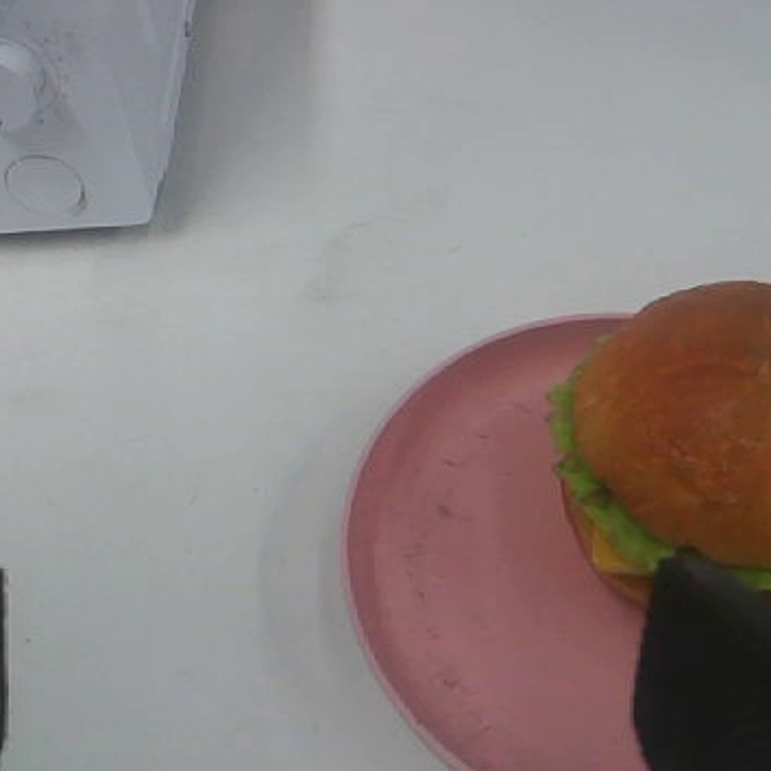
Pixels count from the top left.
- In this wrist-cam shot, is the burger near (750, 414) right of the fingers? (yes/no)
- Yes
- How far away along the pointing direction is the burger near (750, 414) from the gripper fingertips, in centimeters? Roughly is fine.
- 19 cm
